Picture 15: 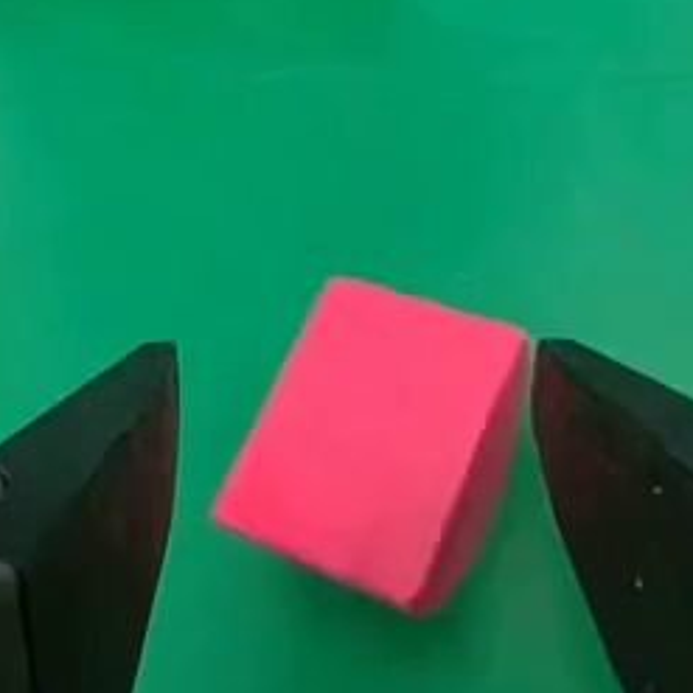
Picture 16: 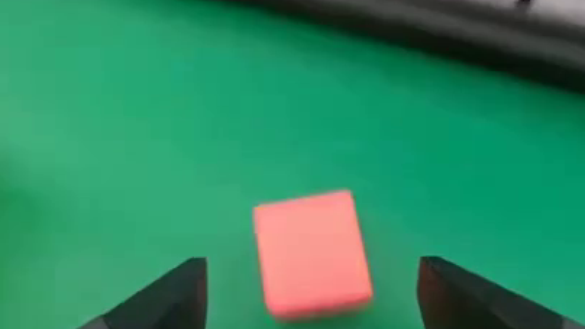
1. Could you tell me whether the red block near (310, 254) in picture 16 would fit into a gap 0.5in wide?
No
